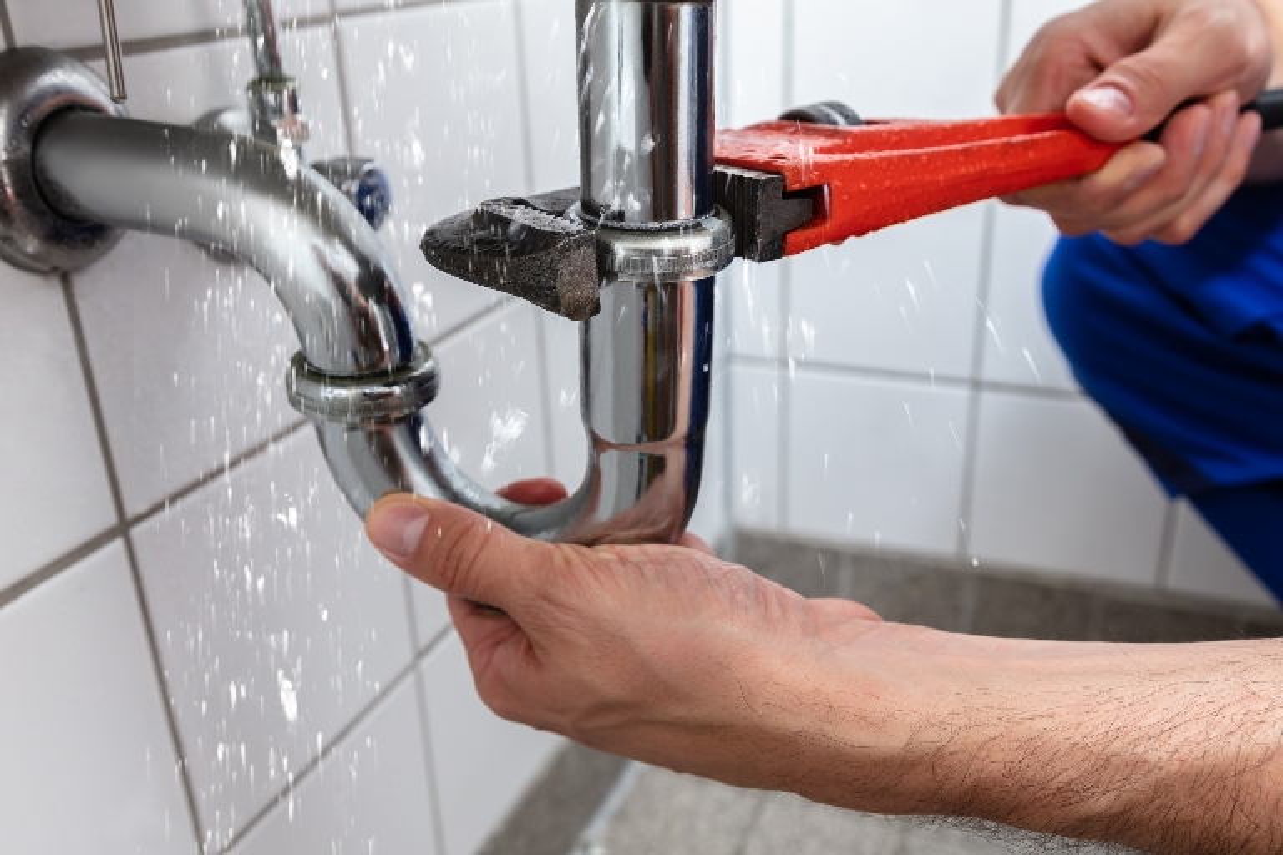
Say the depth of the chrome compression nut at pixel column 363, row 391. Tell me briefly. Its depth is about 46.0 centimeters.
depth from camera for the point at column 259, row 688
Tell me briefly. It's about 57.5 centimeters away.
Checking: how far is the point at column 42, row 657 from my camera right now? Tell me briefly. The depth is 48.1 centimeters.
Say the depth of the point at column 679, row 132. Tell me briefly. Its depth is about 42.9 centimeters.
How far apart are the chrome compression nut at pixel column 363, row 391 and the point at column 259, row 688 in real space, point to point? Tell me briefly. Estimated: 16.4 centimeters.
